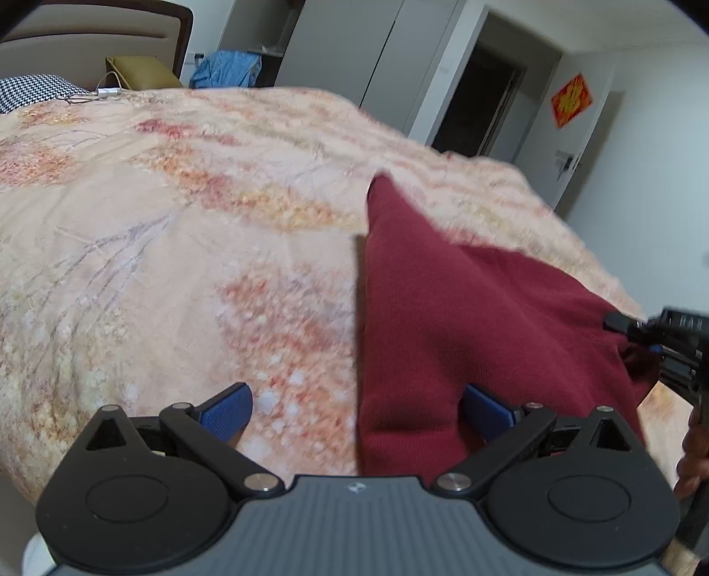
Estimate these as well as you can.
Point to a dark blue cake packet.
I can't spot any dark blue cake packet.

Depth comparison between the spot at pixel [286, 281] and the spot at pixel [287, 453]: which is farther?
The spot at pixel [286, 281], it's more distant.

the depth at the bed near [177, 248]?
The depth is 209 mm.

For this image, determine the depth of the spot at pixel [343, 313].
220 mm.

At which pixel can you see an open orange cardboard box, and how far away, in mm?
I can't spot any open orange cardboard box.

